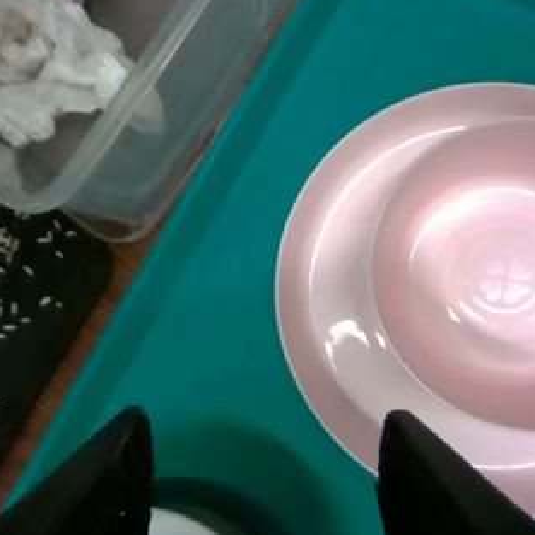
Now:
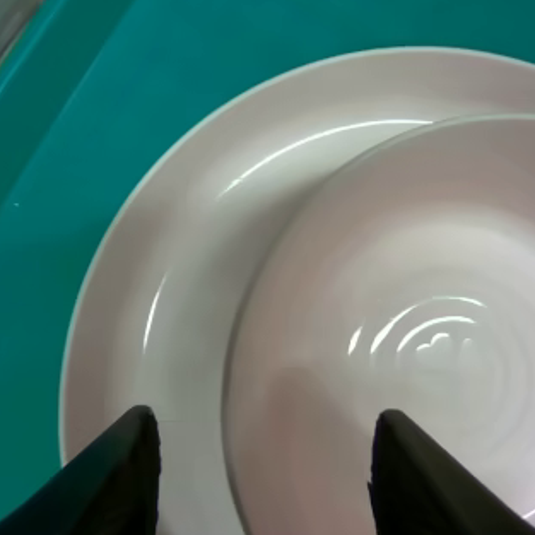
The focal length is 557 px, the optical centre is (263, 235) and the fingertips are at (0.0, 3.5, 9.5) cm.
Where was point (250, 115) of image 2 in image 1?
[373, 131]
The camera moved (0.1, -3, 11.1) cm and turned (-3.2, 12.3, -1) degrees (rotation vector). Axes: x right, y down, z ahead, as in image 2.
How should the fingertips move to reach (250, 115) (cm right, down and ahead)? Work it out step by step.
In image 1: (373, 131)
Lens distortion: small, but the parallax is too slight for a reliable depth
Estimated depth ~ 15.1 cm
Right of the camera = (x - centre x) * depth / focal length = (250 - 263) * 15.1 / 557 = -0.4 cm
Down from the camera = (y - centre y) * depth / focal length = (115 - 235) * 15.1 / 557 = -3.3 cm
Offset = (right, down, depth) - fingertips = (-0.4, -3.3, 15.1) - (0.0, 3.5, 9.5) = (-0.4, -6.8, 5.6) cm
Between the fingers? no
